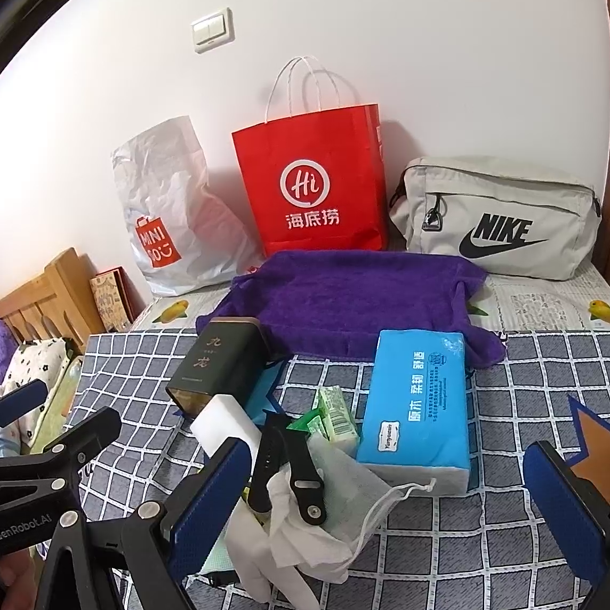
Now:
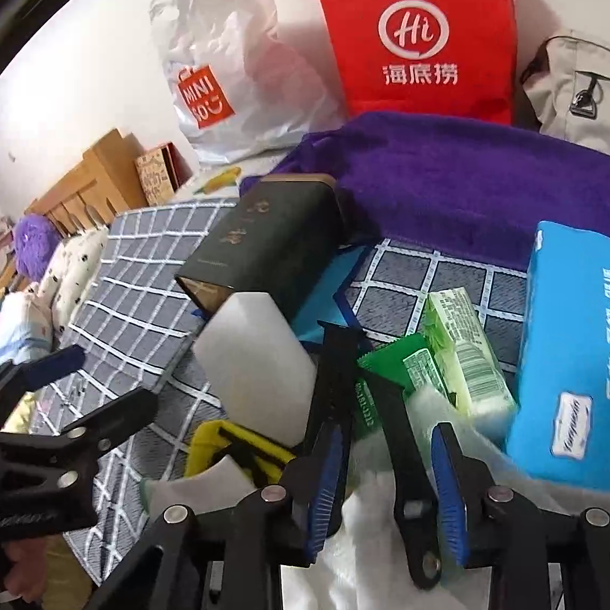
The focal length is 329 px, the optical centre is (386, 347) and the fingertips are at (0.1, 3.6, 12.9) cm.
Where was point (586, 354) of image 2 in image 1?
[397, 401]
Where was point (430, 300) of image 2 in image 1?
[320, 391]
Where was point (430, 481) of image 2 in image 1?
[318, 474]
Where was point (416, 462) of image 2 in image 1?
[313, 466]
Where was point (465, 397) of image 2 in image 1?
[332, 434]
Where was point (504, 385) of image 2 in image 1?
[352, 427]
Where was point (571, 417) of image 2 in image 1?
[388, 432]
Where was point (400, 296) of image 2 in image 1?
[306, 390]
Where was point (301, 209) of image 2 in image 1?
[240, 342]
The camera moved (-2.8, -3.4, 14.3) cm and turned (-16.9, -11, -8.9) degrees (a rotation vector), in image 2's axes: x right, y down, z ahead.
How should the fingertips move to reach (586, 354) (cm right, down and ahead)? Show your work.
In image 1: (397, 401)
Lens distortion: too large to triangulate
Estimated depth ≈ 12.7 cm
Right of the camera ≈ 8.9 cm
Down from the camera ≈ 0.3 cm
From the fingertips = (right, down, depth) − fingertips = (8.9, 0.3, 12.7) − (0.1, 3.6, 12.9) = (8.8, -3.3, -0.2) cm
Is that point where the fingertips would close? no
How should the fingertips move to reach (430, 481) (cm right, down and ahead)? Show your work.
In image 1: (318, 474)
Lens distortion: small
With the camera's turn undone = (318, 474) rotated by (16.9, 11, 8.9) degrees = (374, 364)
Shift in y = 364 − 481 = -117 px
Pixels from centre = 364 − 347 = 17 px
Depth = (focal length × move down − pixels from centre × move ahead) ÷ shift = (329 × (-3.4) − 17 × 14.3) ÷ (-117) = (-1118.6 − 243.1) ÷ (-117) = -1361.7 ÷ (-117) = 11.6 cm
Right of the camera ≈ 1.6 cm
Down from the camera ≈ 5.0 cm
From the fingertips = (right, down, depth) − fingertips = (1.6, 5.0, 11.6) − (0.1, 3.6, 12.9) = (1.5, 1.4, -1.3) cm
Is that point where the fingertips would close? yes
